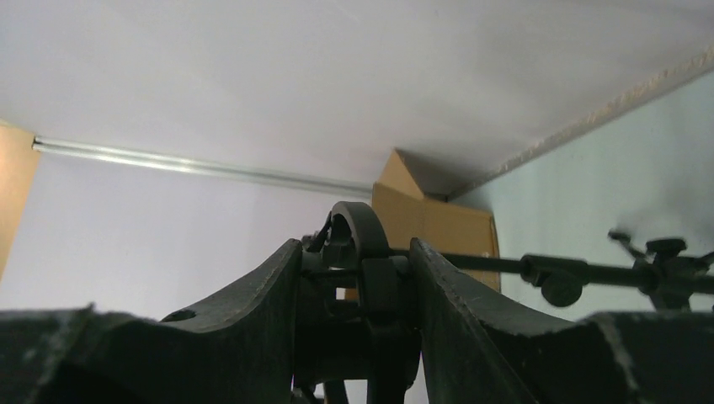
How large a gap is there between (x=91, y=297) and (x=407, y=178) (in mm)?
718

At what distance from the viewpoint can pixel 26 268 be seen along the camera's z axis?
0.762 m

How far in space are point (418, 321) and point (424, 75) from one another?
340mm

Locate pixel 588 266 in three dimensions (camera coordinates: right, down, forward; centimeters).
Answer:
(14.6, 4.0, 22.9)

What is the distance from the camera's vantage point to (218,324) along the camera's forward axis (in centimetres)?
6.2

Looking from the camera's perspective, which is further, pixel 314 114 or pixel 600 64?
pixel 314 114

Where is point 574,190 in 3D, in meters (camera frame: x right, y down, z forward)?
(0.255, -0.015, 0.428)

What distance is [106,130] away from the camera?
27.62 inches

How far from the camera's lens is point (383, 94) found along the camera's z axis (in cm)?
45.1

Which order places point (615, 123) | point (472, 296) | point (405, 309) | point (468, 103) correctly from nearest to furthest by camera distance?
point (472, 296) → point (405, 309) → point (615, 123) → point (468, 103)

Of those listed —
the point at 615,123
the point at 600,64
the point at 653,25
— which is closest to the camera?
the point at 653,25

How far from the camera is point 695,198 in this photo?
289 mm

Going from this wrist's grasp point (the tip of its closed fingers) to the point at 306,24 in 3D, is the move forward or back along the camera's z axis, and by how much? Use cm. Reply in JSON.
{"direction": "forward", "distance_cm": 19.0}

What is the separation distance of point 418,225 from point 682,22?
1.201 feet

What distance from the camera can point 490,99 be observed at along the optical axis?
430 millimetres

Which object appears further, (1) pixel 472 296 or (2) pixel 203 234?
(2) pixel 203 234

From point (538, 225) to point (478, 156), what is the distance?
16.8 cm

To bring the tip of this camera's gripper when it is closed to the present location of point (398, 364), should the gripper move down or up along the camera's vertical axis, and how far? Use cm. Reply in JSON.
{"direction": "down", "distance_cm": 2.7}

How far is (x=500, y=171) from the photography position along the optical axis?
0.620 metres

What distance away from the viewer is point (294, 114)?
0.536 m

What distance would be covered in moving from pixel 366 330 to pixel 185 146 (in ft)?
2.479

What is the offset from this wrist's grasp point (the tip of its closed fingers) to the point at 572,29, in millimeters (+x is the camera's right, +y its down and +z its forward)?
(181, -165, 155)

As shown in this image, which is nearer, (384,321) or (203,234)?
(384,321)

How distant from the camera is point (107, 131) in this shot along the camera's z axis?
0.708 meters

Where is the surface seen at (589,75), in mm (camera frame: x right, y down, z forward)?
(232, -129, 362)

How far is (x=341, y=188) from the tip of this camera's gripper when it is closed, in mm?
732

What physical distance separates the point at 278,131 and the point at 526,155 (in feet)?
1.304
